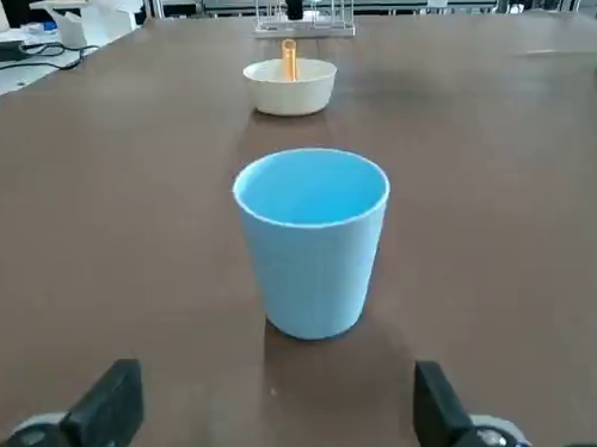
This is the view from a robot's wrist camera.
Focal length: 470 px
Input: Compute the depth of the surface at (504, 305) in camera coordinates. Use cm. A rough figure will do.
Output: 27 cm.
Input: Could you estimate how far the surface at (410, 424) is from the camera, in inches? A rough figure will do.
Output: 8 in.
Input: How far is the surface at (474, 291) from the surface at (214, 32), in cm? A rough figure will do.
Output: 103 cm.
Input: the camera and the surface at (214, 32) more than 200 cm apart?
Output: Nope.
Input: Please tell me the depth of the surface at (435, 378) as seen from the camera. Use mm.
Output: 126 mm.
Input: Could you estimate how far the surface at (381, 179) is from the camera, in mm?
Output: 228 mm.
